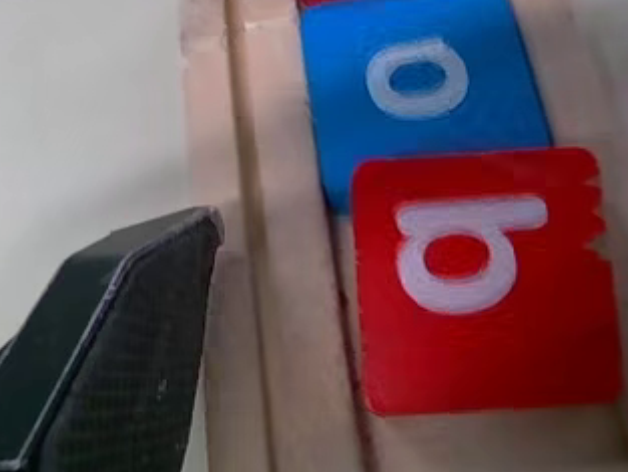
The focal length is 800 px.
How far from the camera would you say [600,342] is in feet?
0.284

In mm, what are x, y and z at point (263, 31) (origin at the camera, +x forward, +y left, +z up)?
(125, 8, 32)

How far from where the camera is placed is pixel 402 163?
9.6 centimetres

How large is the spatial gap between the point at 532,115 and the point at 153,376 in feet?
0.204

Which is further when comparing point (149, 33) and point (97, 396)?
point (149, 33)

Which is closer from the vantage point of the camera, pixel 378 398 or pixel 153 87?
pixel 378 398

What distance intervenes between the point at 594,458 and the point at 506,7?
66mm

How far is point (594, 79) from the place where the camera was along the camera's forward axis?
0.116m

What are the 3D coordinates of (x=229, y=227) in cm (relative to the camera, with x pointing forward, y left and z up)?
(11.2, 1.2, 0.1)

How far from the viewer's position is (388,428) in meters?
0.099

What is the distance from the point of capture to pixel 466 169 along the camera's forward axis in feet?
0.312

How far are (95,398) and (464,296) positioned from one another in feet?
0.134

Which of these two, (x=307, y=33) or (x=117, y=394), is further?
(x=307, y=33)

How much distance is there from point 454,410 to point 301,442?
23mm

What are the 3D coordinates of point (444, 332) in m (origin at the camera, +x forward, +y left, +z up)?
(0.087, -0.014, -0.011)

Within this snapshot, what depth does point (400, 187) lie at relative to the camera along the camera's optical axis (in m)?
0.095

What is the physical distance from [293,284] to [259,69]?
36mm

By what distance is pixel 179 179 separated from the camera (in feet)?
0.381

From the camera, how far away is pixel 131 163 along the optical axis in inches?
4.66

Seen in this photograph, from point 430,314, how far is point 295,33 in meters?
0.056

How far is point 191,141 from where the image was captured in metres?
0.118
